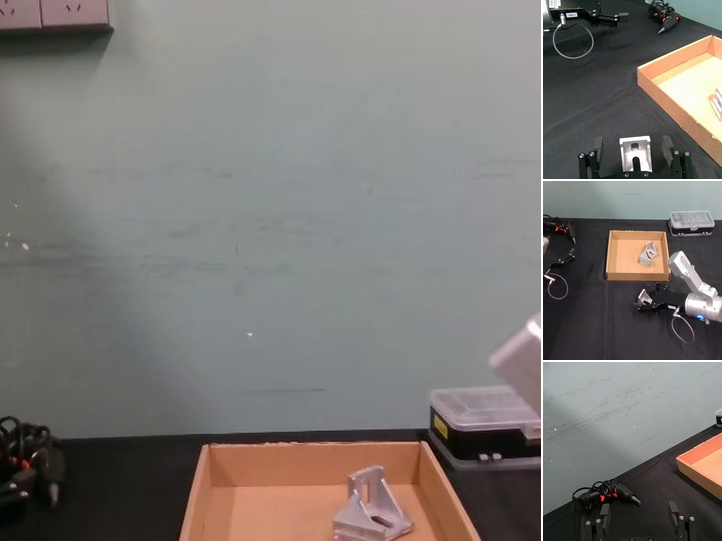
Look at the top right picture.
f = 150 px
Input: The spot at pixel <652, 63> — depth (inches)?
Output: About 11 in.
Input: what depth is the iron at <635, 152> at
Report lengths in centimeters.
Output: 19 cm, roughly.
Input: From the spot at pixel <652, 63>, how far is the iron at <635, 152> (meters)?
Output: Just about 0.16 m.
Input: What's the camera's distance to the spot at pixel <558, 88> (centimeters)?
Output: I'd say 28 cm.
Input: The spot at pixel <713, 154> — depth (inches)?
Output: Roughly 7 in from the viewpoint.
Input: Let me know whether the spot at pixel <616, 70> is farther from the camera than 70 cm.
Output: No
